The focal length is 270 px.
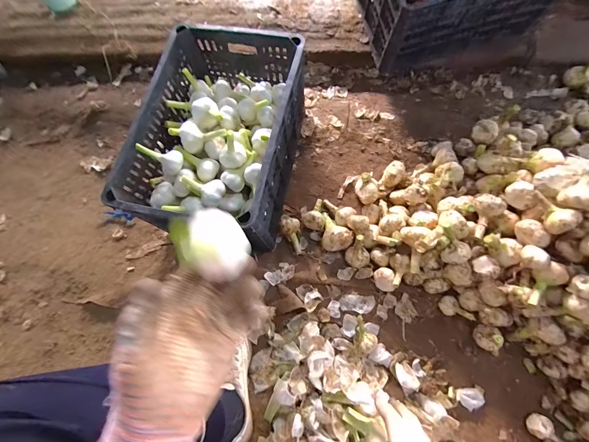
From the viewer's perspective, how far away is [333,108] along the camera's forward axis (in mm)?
816

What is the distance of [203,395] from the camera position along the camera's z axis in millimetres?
231

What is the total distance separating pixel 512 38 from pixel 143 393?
107.3 cm

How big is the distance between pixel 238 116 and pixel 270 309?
44.2 centimetres

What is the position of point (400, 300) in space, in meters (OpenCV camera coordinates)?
(0.244, 0.182, 0.619)

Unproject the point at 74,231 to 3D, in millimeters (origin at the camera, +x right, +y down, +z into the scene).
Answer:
(-597, 29, 735)

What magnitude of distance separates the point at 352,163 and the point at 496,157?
1.092 ft

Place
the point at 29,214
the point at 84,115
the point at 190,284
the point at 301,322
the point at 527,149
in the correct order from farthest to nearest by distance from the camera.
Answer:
the point at 84,115
the point at 29,214
the point at 527,149
the point at 301,322
the point at 190,284

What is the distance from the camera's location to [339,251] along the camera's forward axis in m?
0.660

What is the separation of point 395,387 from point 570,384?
343 millimetres

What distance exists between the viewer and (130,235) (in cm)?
72.6

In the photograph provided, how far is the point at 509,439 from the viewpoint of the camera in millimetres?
540

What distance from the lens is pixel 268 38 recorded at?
1.984ft

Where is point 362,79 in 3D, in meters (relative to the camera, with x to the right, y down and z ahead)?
(0.215, -0.447, 0.857)

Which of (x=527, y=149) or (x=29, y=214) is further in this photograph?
(x=29, y=214)

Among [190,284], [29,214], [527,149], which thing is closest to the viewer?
[190,284]

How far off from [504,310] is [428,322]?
0.491 ft

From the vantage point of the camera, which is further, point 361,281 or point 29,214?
point 29,214

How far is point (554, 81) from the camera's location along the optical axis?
2.642 feet

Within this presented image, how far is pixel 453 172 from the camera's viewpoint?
641 mm

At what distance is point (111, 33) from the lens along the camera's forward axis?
2.780ft

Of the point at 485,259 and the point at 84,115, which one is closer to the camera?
the point at 485,259

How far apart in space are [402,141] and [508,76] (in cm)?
40.3
